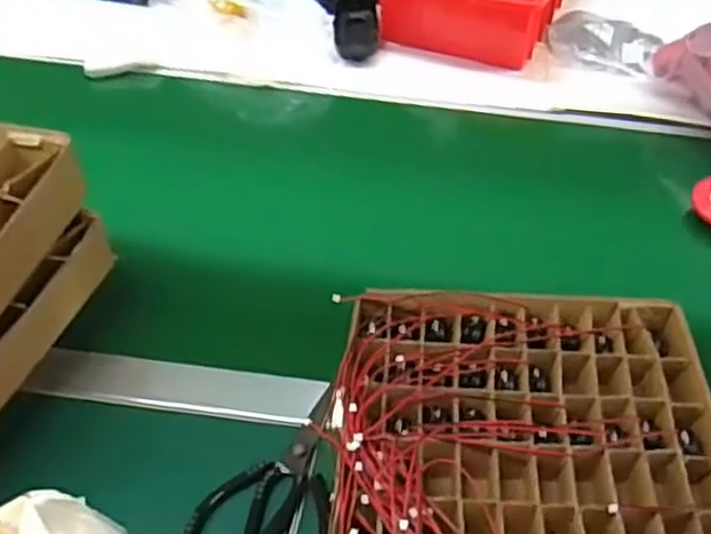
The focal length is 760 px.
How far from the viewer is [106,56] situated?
0.90 m

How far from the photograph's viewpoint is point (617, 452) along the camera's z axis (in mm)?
477

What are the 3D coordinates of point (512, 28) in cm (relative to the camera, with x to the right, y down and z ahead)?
(18.7, -27.2, 88.8)

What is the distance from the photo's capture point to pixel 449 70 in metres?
0.91

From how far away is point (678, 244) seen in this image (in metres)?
0.90

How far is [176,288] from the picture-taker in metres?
1.01

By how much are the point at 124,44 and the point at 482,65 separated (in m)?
0.41

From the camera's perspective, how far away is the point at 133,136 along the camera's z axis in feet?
3.06

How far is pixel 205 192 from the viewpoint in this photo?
99.0cm

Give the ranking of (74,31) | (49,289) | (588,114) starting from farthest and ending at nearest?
(74,31) → (588,114) → (49,289)

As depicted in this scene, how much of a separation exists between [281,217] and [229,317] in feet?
0.49

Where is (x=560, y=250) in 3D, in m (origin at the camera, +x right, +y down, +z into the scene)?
(0.281, -0.019, 1.001)

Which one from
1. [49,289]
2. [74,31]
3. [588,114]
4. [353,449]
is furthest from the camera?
[74,31]

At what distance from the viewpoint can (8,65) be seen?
92.5cm

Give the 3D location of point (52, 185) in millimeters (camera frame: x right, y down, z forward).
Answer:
(-194, -50, 529)

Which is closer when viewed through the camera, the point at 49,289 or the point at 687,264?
the point at 49,289

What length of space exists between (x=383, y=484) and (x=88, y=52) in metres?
0.67

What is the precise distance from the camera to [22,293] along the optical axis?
514 mm

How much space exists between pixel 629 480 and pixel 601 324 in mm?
126

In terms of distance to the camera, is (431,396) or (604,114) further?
(604,114)

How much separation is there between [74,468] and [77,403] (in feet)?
0.16

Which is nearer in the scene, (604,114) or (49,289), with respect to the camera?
(49,289)

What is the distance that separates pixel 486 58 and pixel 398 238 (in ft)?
0.88
